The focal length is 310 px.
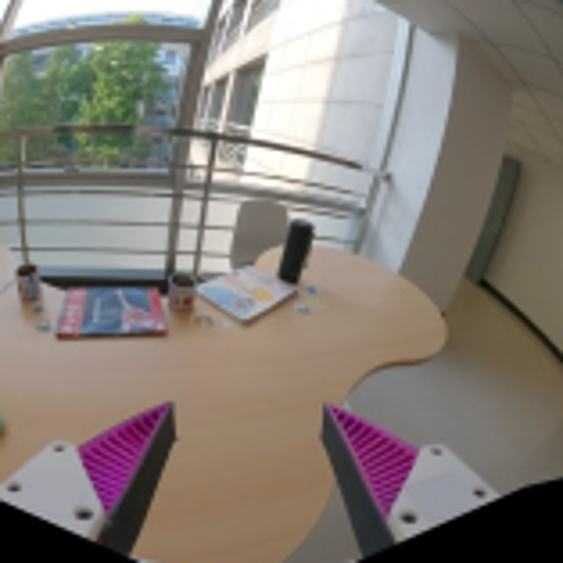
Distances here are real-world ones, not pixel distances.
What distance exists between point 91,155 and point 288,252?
59.54 inches

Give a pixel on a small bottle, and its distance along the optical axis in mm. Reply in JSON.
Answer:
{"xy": [26, 281], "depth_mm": 610}

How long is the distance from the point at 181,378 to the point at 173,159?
1671 mm

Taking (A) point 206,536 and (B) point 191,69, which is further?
(B) point 191,69

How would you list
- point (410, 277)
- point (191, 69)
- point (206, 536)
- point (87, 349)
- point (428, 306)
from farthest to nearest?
point (410, 277)
point (191, 69)
point (428, 306)
point (87, 349)
point (206, 536)

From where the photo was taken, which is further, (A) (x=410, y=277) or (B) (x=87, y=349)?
(A) (x=410, y=277)

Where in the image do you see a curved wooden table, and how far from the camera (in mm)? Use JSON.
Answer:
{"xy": [277, 378], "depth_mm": 681}

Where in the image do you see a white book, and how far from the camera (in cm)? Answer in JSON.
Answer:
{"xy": [249, 295], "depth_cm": 93.7}

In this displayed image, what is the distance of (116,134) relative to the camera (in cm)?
156.9

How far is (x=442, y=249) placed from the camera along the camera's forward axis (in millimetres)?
2359

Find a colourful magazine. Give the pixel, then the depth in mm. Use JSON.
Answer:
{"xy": [109, 313], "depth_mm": 702}

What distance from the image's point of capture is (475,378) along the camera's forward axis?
2.23 metres

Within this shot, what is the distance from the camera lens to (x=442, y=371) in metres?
2.23

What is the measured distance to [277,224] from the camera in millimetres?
1867

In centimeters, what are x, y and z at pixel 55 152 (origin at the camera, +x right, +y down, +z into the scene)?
(-140.7, -85.3, 148.4)

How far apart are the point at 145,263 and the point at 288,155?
1290 mm

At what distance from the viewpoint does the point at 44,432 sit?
37.8cm

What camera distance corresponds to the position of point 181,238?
2.12m

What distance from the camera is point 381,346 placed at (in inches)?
35.46

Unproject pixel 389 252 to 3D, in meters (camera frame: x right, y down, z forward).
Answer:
(0.857, -0.230, 2.389)

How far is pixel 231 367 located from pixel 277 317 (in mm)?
259
